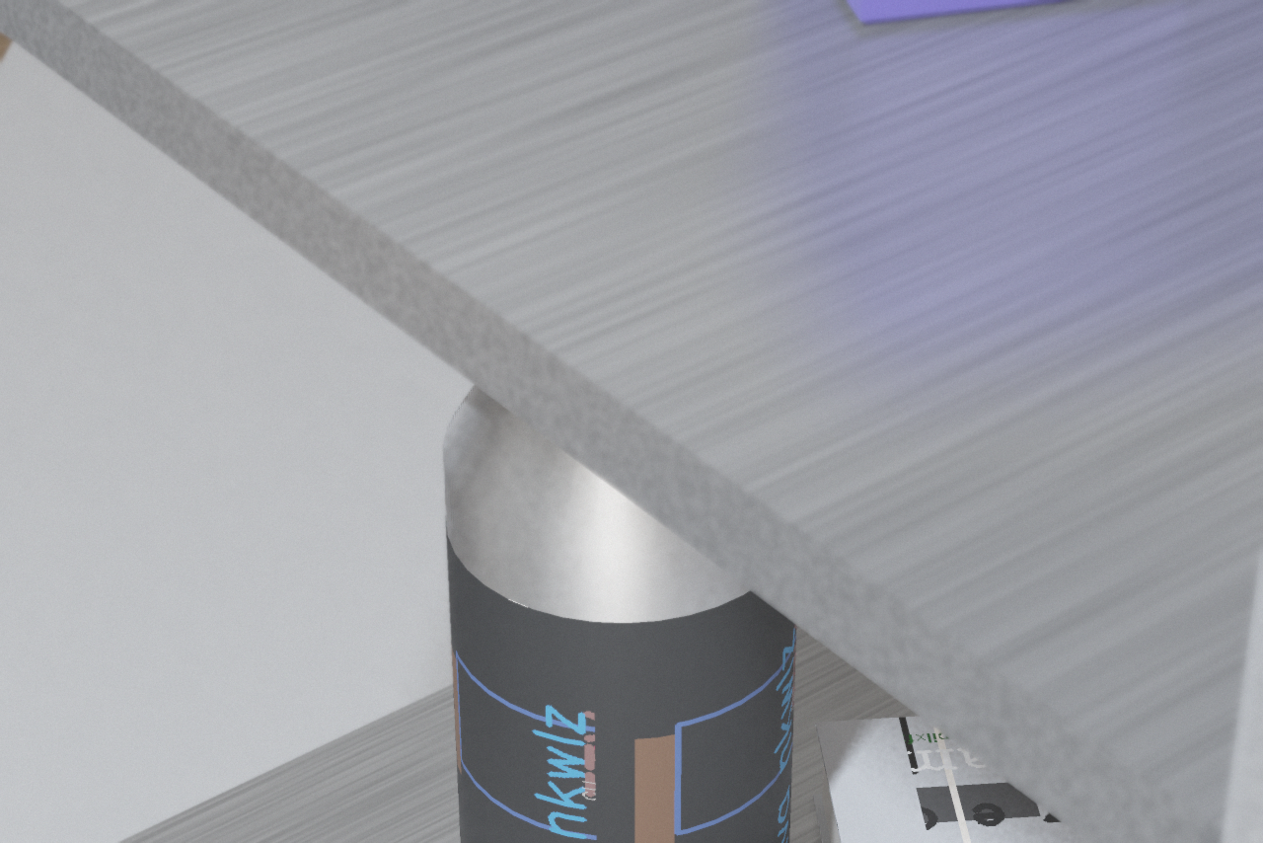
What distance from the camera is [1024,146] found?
1.089ft

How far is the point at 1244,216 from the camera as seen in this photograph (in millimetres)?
319

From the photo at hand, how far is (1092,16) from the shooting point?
35.7 cm

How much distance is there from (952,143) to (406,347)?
862 millimetres

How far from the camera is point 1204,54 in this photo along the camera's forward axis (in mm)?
349

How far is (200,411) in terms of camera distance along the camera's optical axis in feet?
3.775

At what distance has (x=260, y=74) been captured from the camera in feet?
1.136

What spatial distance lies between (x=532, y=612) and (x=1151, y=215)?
0.671 ft

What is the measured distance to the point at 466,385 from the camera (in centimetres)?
116.4

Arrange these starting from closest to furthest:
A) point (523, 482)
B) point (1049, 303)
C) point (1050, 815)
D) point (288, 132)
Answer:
point (1049, 303), point (288, 132), point (523, 482), point (1050, 815)

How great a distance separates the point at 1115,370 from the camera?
0.295 meters

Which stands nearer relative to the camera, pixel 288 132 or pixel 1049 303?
pixel 1049 303

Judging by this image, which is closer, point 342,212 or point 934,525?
point 934,525

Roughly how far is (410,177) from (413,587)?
29.11 inches

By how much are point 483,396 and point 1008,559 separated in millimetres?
245

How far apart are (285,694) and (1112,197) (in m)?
0.717

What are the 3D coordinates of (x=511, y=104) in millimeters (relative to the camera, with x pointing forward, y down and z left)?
(340, -35, 13)

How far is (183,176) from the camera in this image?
4.257ft

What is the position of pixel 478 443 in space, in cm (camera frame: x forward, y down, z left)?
(50.5, 0.4, 2.5)

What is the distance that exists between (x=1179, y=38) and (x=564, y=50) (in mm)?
70

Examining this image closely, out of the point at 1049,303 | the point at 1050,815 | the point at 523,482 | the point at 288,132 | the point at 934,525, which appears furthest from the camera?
the point at 1050,815

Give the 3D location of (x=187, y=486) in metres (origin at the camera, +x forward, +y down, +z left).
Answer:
(1.111, 0.023, 0.159)

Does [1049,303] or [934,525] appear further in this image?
[1049,303]
